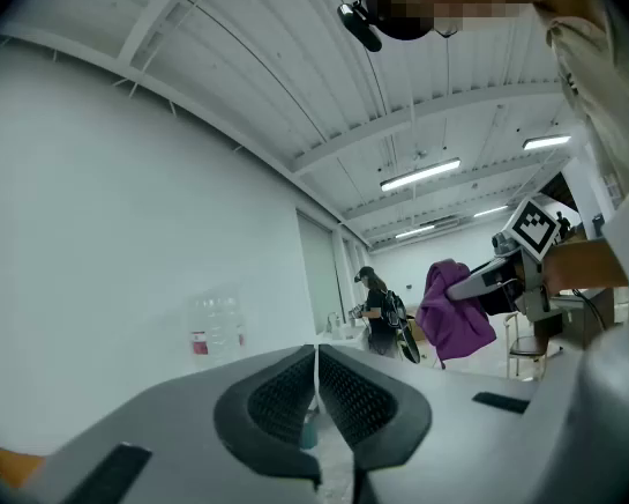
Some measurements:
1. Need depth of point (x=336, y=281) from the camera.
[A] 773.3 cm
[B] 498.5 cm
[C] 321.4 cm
C
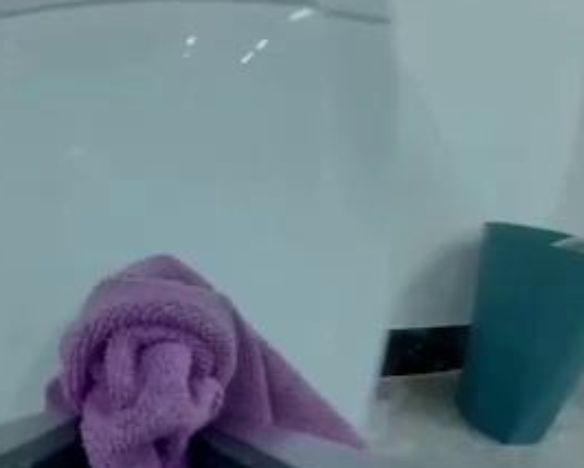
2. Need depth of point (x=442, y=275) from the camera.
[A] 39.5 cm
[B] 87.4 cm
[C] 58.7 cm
C
